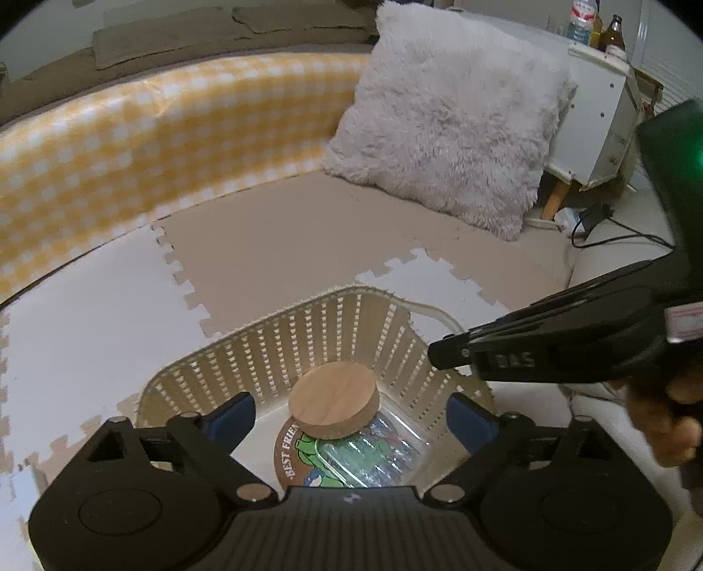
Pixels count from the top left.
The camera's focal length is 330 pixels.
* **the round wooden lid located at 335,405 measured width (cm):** 6.7
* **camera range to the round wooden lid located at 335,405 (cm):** 22.7
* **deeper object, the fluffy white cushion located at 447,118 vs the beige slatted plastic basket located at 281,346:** fluffy white cushion
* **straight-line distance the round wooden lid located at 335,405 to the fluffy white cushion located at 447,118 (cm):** 42.6
